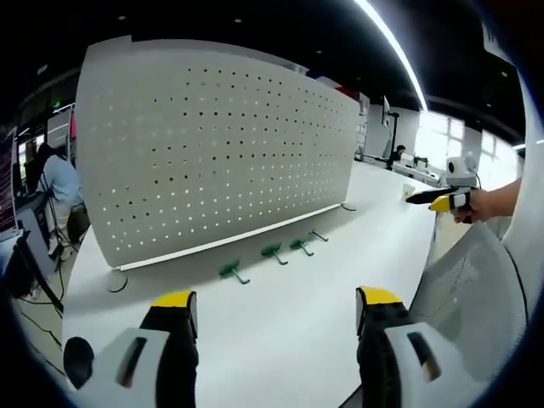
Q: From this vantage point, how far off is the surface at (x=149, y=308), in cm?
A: 19.1 centimetres.
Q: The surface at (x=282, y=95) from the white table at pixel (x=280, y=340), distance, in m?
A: Roughly 0.420 metres.
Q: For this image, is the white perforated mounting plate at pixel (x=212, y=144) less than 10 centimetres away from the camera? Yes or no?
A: no
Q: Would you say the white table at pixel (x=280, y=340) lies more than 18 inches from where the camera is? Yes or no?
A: no
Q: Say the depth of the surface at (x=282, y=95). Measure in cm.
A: Around 31.5 centimetres.
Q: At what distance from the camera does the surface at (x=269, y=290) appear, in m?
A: Close to 0.268 metres.
